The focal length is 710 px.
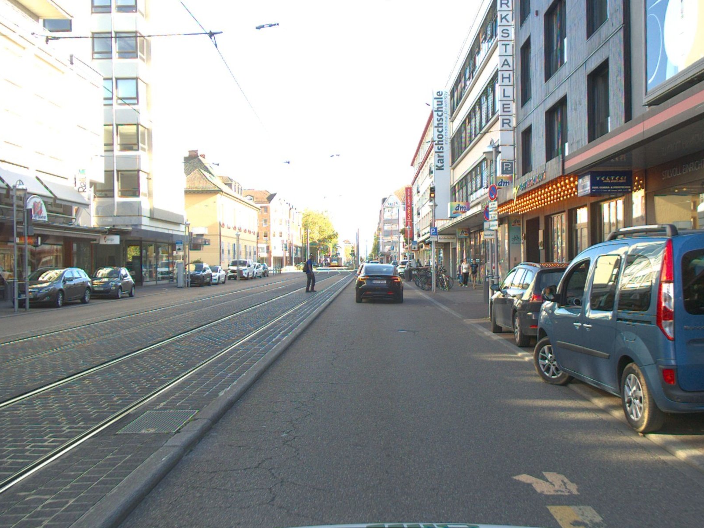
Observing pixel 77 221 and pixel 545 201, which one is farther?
pixel 77 221

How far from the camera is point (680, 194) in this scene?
55.3ft

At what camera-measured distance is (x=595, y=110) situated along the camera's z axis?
809 inches

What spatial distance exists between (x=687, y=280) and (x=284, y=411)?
4.06m

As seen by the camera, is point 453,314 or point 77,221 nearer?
point 453,314

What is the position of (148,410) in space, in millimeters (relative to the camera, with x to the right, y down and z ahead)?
(-2025, 1392, 7195)

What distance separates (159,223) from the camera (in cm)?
5676

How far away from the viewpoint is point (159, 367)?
10321 millimetres

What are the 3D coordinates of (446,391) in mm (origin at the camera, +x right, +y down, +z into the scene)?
(1140, 1454, 8485)

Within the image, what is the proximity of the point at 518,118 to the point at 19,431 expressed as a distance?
2707 centimetres

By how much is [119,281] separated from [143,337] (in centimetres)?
2167

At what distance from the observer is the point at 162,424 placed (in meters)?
6.48

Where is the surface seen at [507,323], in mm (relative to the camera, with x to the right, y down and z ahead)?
(3116, 1138, 14170)

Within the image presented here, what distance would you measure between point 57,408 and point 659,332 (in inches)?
236

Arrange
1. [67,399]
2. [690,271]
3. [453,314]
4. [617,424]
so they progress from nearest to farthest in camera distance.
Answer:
[690,271], [617,424], [67,399], [453,314]

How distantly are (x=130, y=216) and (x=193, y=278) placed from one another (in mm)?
6450

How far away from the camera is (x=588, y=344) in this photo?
7.67 meters

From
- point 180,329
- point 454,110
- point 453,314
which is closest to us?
point 180,329

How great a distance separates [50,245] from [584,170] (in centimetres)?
3102

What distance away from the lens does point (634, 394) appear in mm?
6605

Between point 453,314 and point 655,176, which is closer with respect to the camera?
point 655,176

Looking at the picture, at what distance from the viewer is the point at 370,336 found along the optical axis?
48.8 feet

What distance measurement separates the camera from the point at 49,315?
24.4 m
